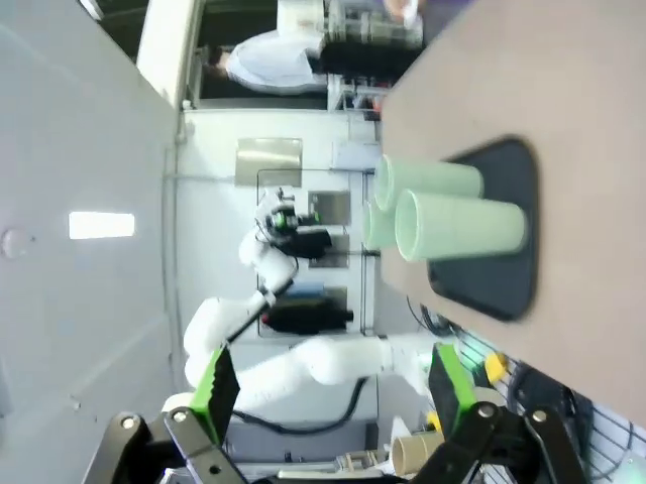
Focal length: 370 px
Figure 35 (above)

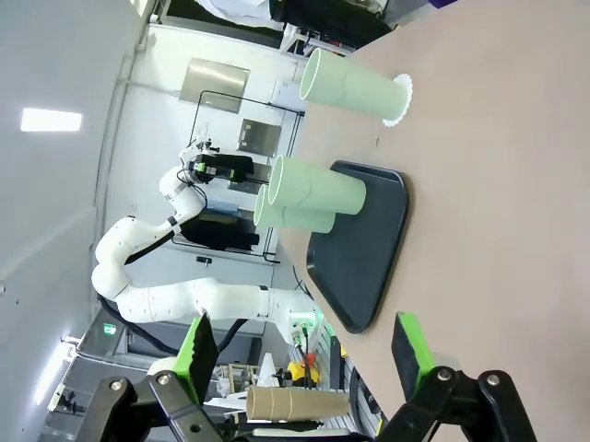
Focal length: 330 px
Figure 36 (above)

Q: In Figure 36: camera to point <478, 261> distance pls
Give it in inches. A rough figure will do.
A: 12
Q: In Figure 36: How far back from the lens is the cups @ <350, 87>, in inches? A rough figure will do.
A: 18
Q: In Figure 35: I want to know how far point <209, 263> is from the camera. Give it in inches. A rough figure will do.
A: 164
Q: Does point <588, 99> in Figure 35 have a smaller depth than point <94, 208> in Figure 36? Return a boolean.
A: true
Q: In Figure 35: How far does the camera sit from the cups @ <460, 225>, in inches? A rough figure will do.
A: 16
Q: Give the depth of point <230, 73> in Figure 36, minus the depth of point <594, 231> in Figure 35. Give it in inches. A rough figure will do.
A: 141
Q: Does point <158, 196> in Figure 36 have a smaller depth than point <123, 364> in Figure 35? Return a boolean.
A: false
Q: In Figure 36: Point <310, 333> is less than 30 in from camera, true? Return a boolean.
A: false
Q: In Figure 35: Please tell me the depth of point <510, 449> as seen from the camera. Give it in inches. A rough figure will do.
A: 3
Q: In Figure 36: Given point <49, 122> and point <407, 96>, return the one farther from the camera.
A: point <49, 122>
